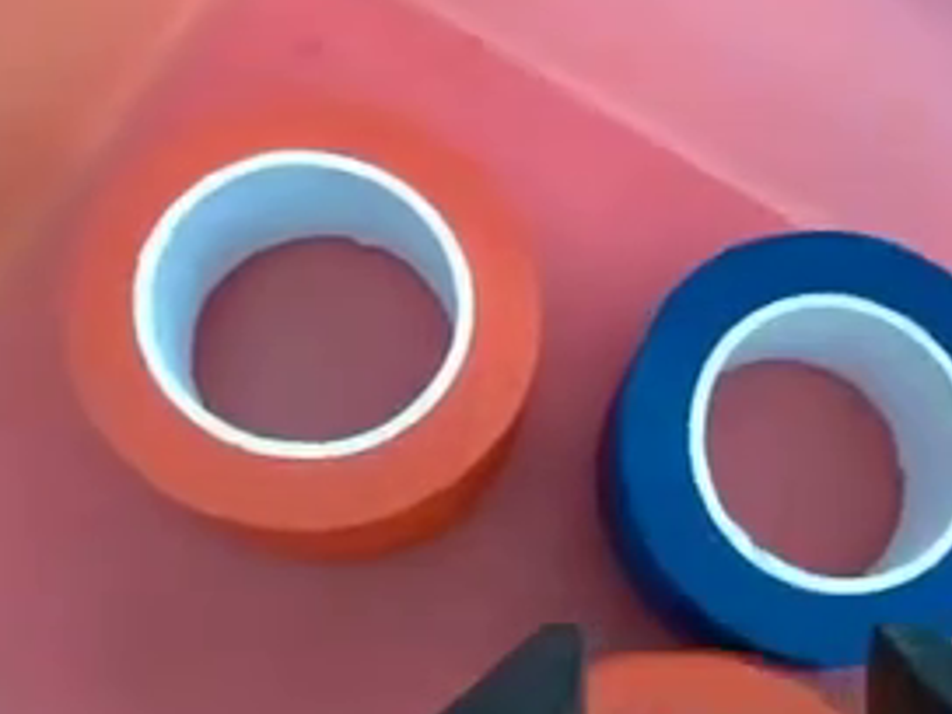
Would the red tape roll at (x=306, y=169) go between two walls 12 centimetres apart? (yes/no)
yes
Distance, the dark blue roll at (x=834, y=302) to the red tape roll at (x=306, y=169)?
7.7 centimetres
